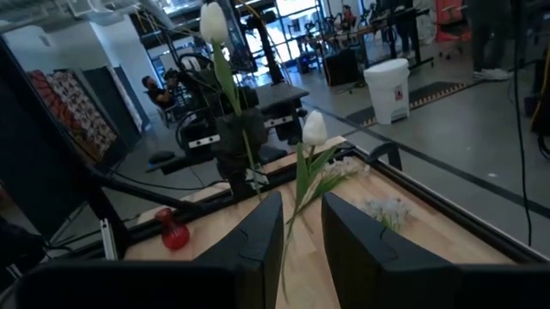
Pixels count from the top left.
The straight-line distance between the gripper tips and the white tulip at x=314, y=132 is 23 cm.
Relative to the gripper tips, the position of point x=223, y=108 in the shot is higher.
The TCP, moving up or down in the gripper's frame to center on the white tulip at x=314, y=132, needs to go 4 cm down.
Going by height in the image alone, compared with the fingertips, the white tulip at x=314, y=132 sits higher.
